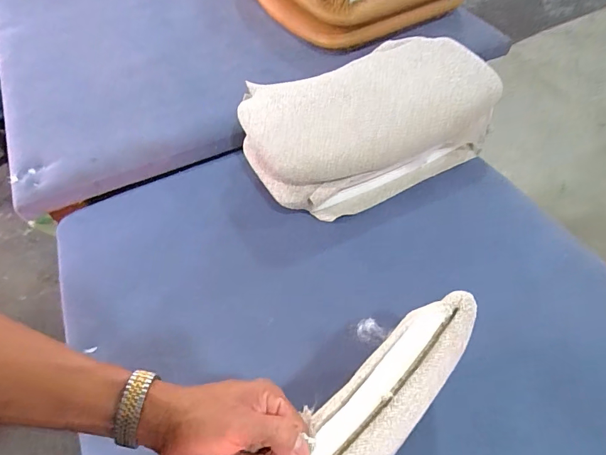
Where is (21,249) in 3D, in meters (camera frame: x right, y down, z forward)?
(-1.125, 0.089, 1.664)

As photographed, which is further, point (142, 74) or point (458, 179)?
point (142, 74)

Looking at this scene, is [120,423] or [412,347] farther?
[412,347]

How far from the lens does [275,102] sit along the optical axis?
0.674 metres

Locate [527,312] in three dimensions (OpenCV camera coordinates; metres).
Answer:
(0.314, 0.118, 0.585)

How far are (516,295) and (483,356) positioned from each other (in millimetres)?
109

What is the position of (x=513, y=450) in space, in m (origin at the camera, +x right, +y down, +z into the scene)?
(0.248, 0.262, 0.491)

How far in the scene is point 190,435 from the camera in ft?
0.975

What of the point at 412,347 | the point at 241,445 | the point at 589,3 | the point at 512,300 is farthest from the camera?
the point at 589,3

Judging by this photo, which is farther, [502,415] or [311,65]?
[311,65]

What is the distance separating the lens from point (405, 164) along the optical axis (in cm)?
71.6

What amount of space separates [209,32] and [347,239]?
71.7 centimetres

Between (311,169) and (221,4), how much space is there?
795 millimetres

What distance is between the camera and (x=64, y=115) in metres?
0.861

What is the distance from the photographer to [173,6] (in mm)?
1151

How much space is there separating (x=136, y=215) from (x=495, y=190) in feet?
2.042

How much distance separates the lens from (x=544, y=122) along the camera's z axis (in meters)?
1.898

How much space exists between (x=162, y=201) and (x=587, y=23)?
242.2 centimetres

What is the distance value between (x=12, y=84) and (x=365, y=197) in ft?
2.785

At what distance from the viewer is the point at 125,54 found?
0.988 metres

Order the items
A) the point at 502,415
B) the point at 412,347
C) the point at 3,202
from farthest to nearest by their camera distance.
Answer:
the point at 3,202, the point at 502,415, the point at 412,347

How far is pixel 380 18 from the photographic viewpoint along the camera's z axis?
2.839 feet

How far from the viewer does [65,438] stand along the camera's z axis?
0.509 meters
